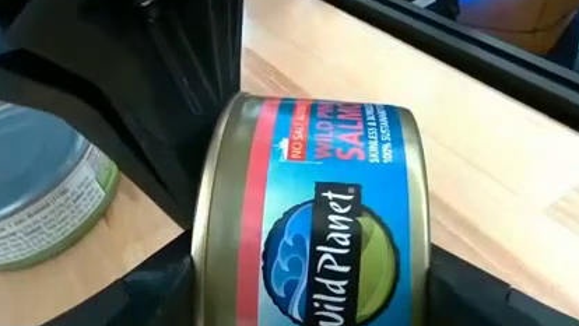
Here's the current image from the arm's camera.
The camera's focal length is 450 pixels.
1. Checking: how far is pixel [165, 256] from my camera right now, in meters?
~0.084 meters
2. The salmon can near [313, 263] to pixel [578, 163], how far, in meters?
~0.148 meters
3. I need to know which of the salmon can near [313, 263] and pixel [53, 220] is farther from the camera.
pixel [53, 220]
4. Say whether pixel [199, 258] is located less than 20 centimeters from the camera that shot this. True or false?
true
